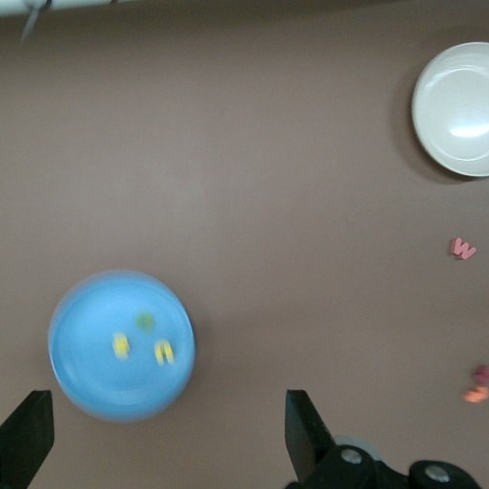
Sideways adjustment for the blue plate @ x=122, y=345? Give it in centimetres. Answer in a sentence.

With respect to the gripper tips, the lateral displacement of the blue plate @ x=122, y=345 is 9.5 cm to the left.

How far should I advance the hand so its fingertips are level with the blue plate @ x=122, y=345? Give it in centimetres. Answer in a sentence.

Looking down the gripper's axis, the fingertips are behind the blue plate @ x=122, y=345 by 39.2 cm.

